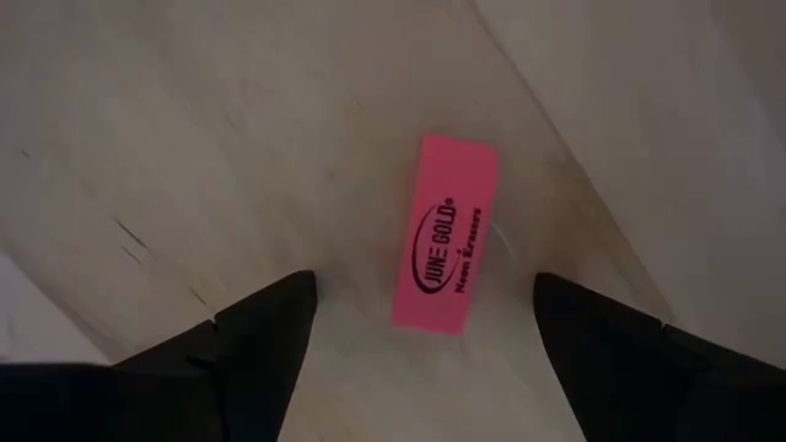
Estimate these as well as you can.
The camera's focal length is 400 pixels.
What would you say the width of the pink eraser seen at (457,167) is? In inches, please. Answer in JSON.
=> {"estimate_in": 0.8}
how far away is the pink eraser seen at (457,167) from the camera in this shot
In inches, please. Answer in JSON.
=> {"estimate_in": 4.1}
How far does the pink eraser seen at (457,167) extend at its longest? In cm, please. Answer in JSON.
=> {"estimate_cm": 5.2}
